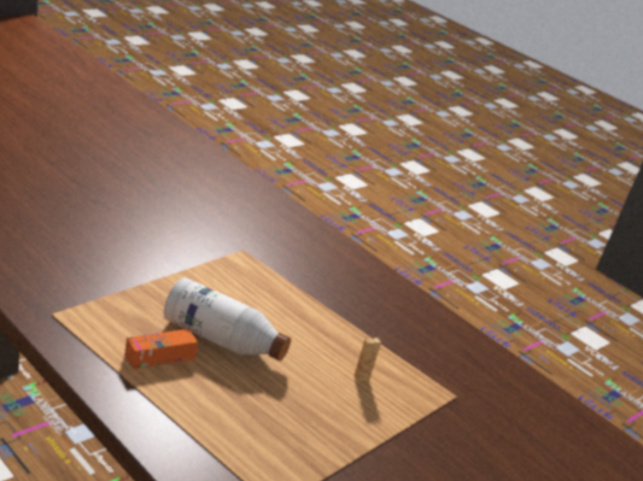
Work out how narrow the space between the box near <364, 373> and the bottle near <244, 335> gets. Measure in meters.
About 0.08 m.

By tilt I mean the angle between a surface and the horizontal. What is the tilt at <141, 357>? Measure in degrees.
About 89°.

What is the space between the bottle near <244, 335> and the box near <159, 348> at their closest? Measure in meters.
About 0.01 m.

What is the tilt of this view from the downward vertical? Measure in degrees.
About 62°.

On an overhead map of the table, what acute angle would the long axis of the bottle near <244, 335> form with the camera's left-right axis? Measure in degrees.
About 25°.

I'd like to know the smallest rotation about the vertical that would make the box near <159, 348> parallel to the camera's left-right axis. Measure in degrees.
About 30°.

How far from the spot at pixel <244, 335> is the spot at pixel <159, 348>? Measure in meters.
About 0.10 m.

